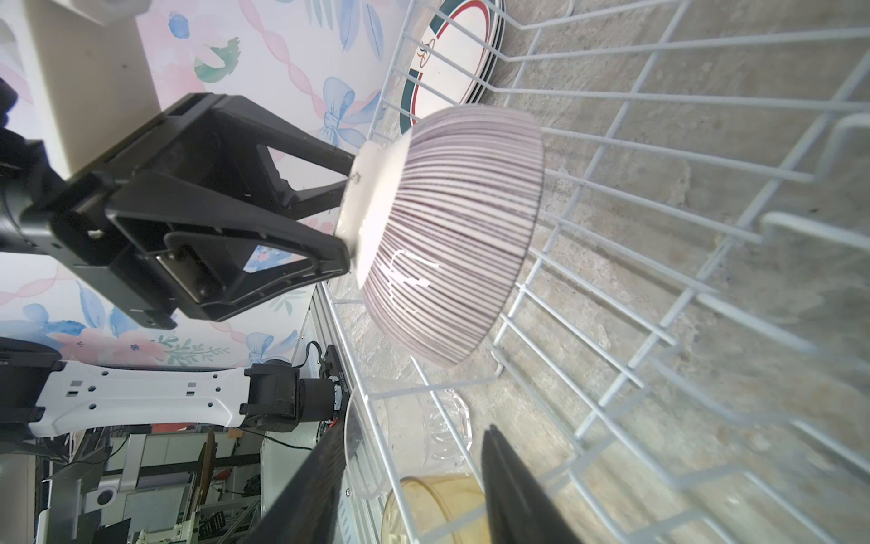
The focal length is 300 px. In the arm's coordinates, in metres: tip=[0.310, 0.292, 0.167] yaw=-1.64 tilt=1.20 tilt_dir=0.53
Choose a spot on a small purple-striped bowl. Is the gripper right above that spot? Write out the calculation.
Small purple-striped bowl: at (451, 225)
Where the gripper would land: (626, 429)
Offset right in the picture ~ 0.030 m, ignoring height (the point only appears left of the landing spot because of the viewpoint)
Offset up in the picture ~ 0.058 m
Picture right, in the arm's axes = (cos(yaw), sin(yaw)) = (cos(-1.64), sin(-1.64)) = (-0.069, -0.998)
Picture up, in the arm's axes = (-sin(yaw), cos(yaw)) = (0.998, -0.069)
Move = offset right * picture right + offset up * picture up = 0.030 * (-0.069, -0.998) + 0.058 * (0.998, -0.069) = (0.056, -0.034) m
New position = tip + move = (0.310, 0.292) + (0.056, -0.034) = (0.366, 0.258) m
Length of the move = sqrt(0.056**2 + (-0.034)**2) = 0.066 m
Lined up (within 0.02 m)? 0.066 >= 0.02, so no
